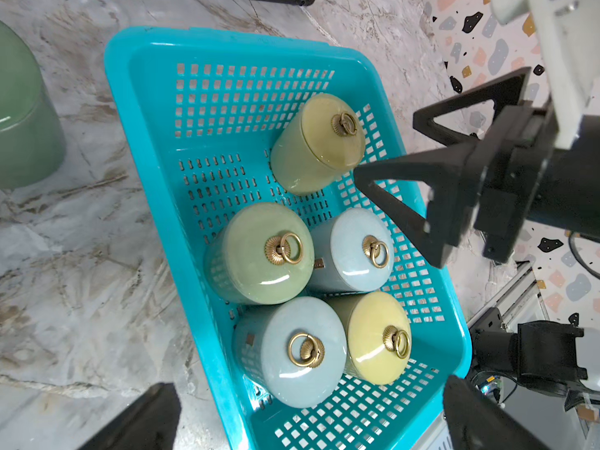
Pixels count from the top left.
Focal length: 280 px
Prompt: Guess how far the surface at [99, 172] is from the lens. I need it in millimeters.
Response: 258 millimeters

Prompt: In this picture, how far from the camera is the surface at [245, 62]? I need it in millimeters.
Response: 240 millimeters

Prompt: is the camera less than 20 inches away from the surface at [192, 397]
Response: Yes

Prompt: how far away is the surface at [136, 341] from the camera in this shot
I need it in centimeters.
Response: 24.2 centimeters

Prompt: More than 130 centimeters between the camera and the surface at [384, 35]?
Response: No

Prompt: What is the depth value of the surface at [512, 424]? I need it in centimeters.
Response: 6.6 centimeters

